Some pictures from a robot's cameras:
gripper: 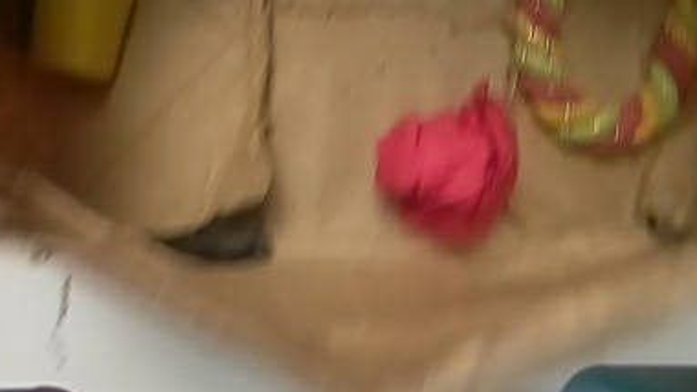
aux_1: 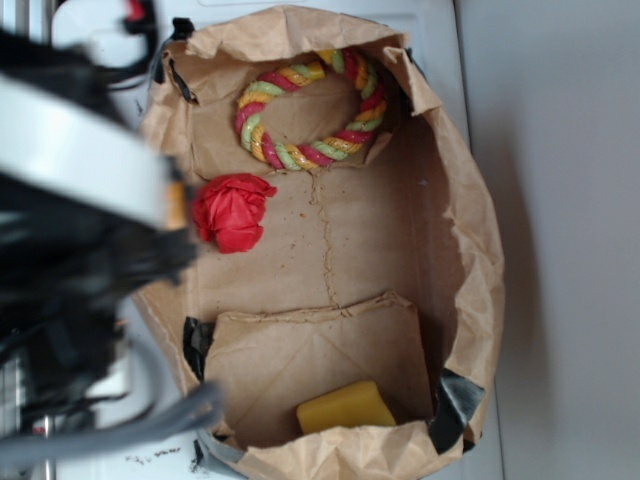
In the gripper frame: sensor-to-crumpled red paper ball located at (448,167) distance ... 8.4 inches
